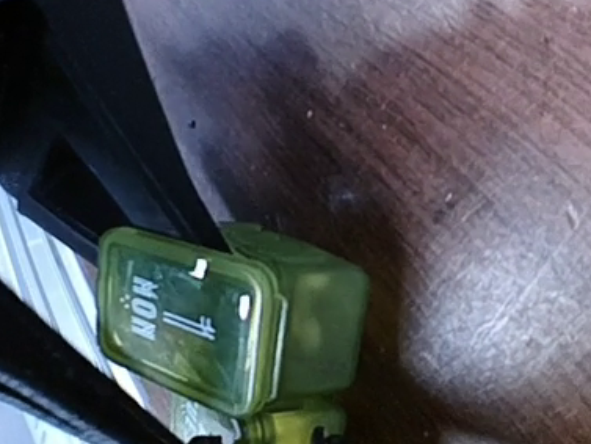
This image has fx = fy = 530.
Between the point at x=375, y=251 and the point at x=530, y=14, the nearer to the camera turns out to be the point at x=530, y=14.
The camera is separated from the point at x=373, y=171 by 10.8 cm.
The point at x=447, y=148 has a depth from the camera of 9.6 cm.
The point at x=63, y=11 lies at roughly 8.3 cm from the camera.
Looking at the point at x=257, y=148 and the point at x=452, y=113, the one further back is the point at x=257, y=148.
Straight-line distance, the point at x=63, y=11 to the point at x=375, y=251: 7.6 cm.
